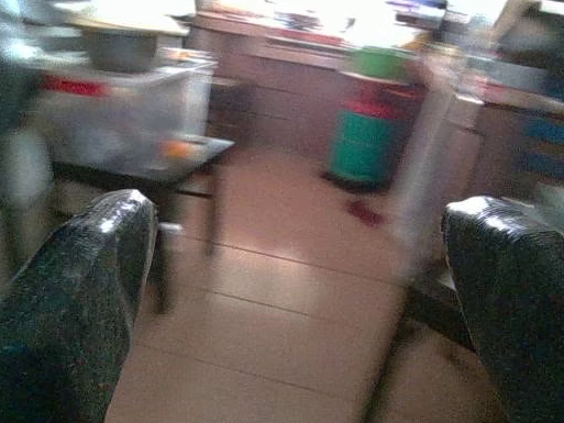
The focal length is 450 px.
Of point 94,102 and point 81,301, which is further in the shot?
point 94,102

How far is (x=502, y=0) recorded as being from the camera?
1008 mm

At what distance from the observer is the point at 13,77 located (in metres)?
0.818

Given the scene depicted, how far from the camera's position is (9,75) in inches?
32.12

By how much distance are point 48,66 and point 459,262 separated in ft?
3.522

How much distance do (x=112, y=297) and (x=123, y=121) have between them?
3.278 ft

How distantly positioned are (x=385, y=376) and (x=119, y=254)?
36.85 inches

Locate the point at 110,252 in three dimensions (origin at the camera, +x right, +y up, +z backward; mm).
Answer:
(-29, -7, -74)

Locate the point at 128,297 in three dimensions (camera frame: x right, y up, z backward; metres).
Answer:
(-0.028, -0.016, -0.081)

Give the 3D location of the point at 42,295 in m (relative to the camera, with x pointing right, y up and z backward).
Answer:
(-0.033, -0.012, -0.062)

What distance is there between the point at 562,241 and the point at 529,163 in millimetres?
1021

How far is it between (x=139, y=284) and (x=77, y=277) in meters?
0.022

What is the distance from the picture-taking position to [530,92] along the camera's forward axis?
3.278ft

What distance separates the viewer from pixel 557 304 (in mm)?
66

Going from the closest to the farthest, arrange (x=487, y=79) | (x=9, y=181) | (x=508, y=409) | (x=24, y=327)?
(x=24, y=327), (x=508, y=409), (x=9, y=181), (x=487, y=79)

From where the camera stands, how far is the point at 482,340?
0.087m

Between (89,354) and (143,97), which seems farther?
(143,97)

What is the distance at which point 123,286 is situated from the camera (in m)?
0.079

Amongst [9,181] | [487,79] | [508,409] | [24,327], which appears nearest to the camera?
[24,327]

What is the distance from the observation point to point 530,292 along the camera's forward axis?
72mm

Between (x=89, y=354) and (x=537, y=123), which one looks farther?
(x=537, y=123)

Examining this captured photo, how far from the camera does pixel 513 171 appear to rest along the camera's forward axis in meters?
0.976
